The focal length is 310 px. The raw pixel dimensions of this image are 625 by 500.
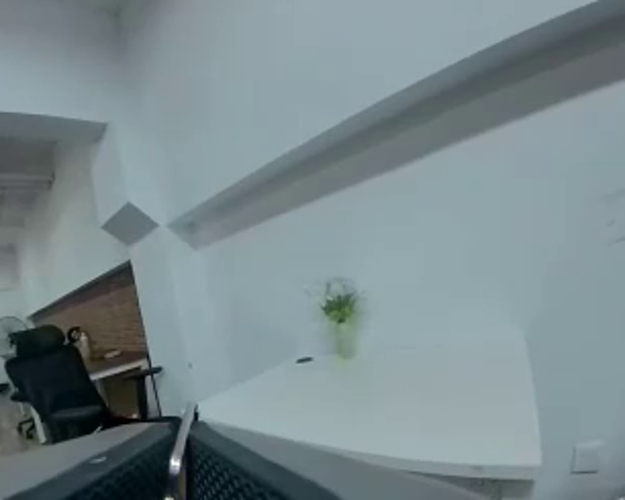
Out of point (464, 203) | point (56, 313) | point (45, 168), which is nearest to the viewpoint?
point (464, 203)

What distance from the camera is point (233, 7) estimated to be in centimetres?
115.9

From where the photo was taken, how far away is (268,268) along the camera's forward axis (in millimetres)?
1383

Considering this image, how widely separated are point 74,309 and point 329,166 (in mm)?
3523

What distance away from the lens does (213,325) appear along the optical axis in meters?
1.60

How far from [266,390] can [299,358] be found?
41.4 centimetres

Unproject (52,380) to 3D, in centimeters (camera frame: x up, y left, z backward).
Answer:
(-72.3, 134.6, -115.7)

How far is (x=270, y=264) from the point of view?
138.0 centimetres

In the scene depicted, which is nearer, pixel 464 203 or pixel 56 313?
pixel 464 203

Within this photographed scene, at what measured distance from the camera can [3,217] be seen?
328.6 cm

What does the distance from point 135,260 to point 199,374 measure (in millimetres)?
807

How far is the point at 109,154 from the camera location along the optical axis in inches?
57.43

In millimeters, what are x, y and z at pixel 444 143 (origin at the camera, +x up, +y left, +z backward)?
(327, -425, -1003)

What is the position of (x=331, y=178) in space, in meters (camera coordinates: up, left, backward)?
(0.267, -0.078, -1.205)

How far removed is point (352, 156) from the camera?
1158mm

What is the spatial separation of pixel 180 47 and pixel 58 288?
10.608ft

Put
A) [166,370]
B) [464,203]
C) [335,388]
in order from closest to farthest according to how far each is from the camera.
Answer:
[335,388] < [464,203] < [166,370]

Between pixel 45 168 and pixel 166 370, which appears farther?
pixel 45 168

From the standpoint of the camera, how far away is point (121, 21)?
161.6 cm

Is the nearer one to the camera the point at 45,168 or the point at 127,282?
the point at 127,282

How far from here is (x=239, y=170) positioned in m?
1.23

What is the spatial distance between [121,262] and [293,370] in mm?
1571

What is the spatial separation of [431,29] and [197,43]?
104.3 cm
